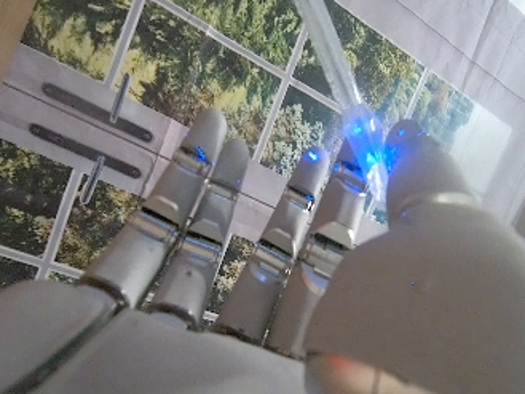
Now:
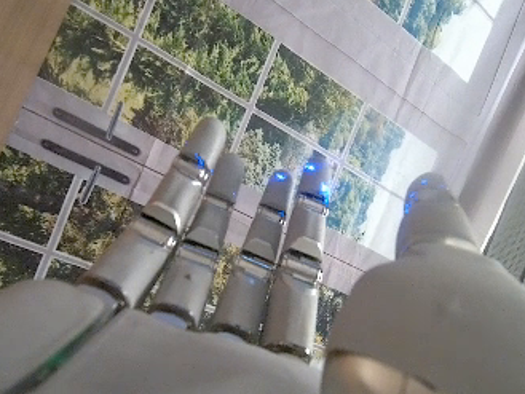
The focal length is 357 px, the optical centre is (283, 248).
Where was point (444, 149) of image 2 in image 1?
[520, 124]
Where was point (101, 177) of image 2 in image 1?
[105, 170]
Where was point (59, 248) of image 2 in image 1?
[58, 258]
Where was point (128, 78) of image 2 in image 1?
[135, 43]
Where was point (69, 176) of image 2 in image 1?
[66, 169]
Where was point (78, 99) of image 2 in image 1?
[74, 72]
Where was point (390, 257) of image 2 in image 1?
hidden
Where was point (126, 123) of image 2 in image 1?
[135, 101]
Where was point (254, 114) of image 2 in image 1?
[291, 85]
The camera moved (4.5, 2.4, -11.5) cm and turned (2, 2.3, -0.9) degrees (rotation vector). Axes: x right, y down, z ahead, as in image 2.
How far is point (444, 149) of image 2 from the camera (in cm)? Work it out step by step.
Match in image 1: (520, 124)
Lens distortion: small, but non-square pixels can throw off triangulation
Estimated depth ≈ 74.9 cm
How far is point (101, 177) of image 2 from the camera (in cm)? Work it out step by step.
Match in image 1: (105, 170)
Lens distortion: small, but non-square pixels can throw off triangulation
Estimated depth ≈ 55.0 cm
